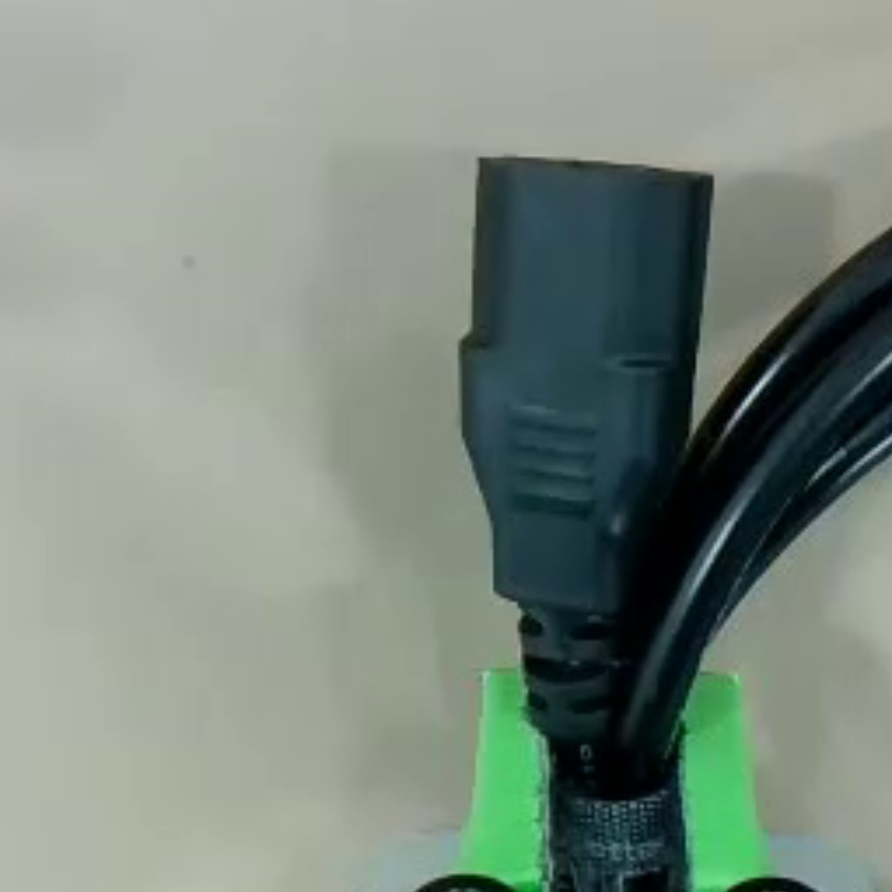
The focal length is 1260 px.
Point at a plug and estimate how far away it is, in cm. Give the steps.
Position in the image: (589, 383)
Edge pixels: (464, 438), (680, 460)
Apparent size = √((680 − 464)² + (460 − 438)²) = 217 px
Physical size ≈ 2.1 cm
Depth = focal length × physical size ÷ apparent size = 1260 × 2.1 ÷ 217 = 12.2 cm
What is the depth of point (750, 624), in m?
0.17
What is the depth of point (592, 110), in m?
0.15
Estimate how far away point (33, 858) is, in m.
0.21
